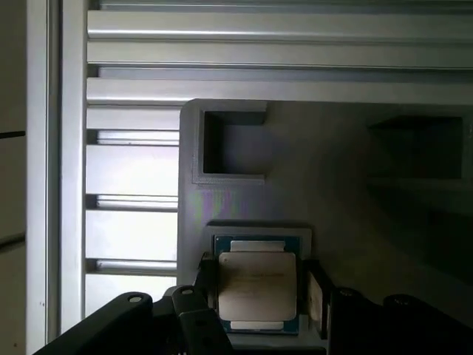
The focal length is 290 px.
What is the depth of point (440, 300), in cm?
16.9
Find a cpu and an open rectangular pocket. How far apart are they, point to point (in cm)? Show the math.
Cpu: pixel (257, 285), depth: about 15.5 cm
Open rectangular pocket: pixel (233, 144), depth: about 16.8 cm
Offset across the image: about 7.7 cm
Depth offset = 16.8 - 15.5 = 1.3 cm
Total distance = sqrt(offset across the image^2 + depth offset^2) = sqrt(7.7^2 + 1.3^2) = 7.8 cm
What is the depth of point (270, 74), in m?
0.172
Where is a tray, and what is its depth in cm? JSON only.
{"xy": [332, 200], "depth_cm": 16.7}
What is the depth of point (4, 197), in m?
0.983
